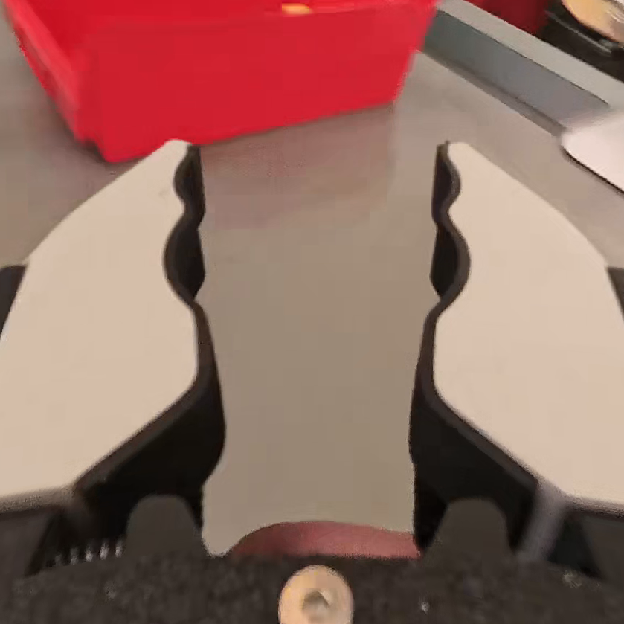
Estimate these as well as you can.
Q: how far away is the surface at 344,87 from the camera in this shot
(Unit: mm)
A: The distance between the lens and the surface at 344,87 is 463 millimeters.
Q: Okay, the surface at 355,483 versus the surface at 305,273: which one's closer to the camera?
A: Depth-wise, of the surface at 355,483 and the surface at 305,273, the nearer is the surface at 355,483.
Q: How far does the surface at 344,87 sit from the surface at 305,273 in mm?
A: The 3D distance between the surface at 305,273 and the surface at 344,87 comes to 190 millimeters.
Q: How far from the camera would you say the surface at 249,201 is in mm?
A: The surface at 249,201 sits 400 millimeters from the camera.
